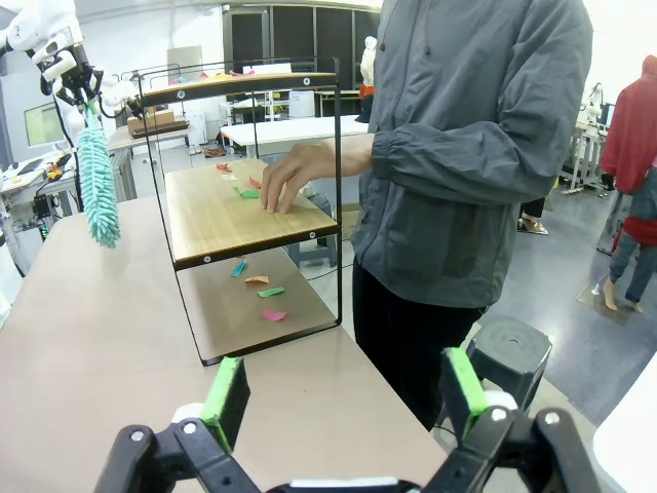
depth of the point at (40, 308) - 55.5 cm
pixel of the shelf - (247, 216)
